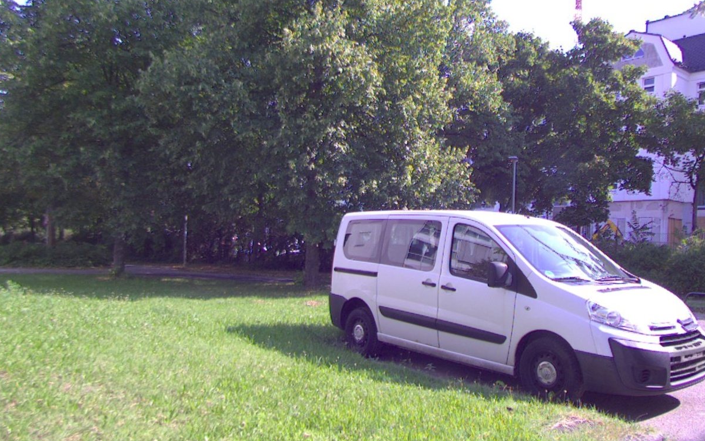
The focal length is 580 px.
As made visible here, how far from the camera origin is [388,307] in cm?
731

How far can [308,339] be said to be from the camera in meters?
7.46

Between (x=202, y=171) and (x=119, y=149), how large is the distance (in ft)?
11.9

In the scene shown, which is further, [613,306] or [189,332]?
[189,332]

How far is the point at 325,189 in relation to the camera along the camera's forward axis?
47.4 feet

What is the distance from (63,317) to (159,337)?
129 cm

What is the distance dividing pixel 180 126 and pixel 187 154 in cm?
87

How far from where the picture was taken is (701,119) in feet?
61.9

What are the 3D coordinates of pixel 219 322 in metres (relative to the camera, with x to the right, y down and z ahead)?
(-1.84, 1.38, 8.19)

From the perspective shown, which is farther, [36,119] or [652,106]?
[36,119]

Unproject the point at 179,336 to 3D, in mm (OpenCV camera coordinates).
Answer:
(-1986, 1283, 6781)

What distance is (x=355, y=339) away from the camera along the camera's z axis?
793cm

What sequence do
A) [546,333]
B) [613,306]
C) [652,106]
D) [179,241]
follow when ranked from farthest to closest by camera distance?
[179,241], [652,106], [546,333], [613,306]

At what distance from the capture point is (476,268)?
6.79 m

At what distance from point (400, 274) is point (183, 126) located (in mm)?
10499

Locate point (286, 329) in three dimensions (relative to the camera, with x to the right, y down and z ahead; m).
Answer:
(-0.91, 1.46, 8.15)

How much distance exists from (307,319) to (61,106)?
13127 millimetres

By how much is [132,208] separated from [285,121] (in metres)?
6.88

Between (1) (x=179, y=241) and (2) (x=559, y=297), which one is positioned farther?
(1) (x=179, y=241)

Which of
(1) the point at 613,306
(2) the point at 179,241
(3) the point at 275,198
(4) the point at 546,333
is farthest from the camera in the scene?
(2) the point at 179,241

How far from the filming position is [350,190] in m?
14.4

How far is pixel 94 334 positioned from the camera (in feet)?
20.4

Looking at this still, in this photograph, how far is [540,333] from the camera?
19.0ft
